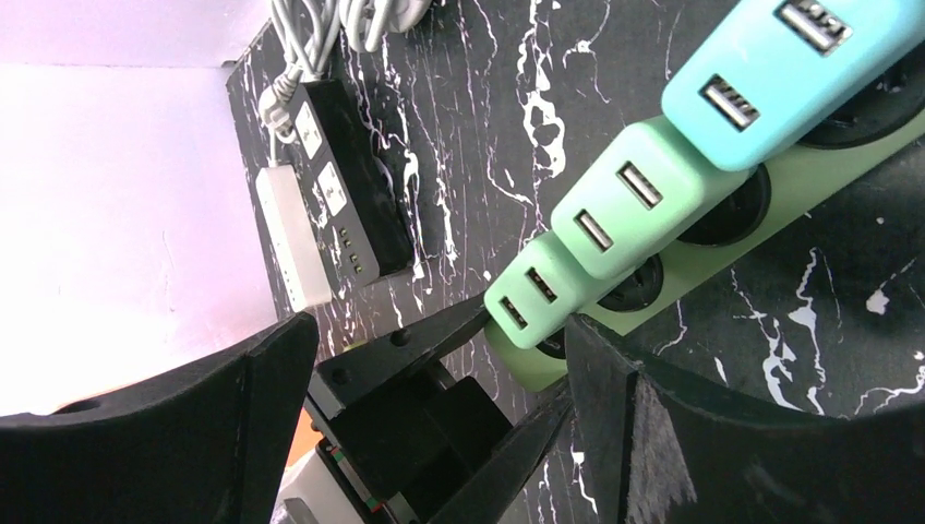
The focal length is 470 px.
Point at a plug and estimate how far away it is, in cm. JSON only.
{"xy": [650, 186], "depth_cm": 11.5}
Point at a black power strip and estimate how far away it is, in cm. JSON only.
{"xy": [361, 234], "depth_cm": 34.6}
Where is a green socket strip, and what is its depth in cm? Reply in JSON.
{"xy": [811, 171], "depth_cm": 14.6}
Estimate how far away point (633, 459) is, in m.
0.091
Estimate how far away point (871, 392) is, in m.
0.154
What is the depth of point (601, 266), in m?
0.129
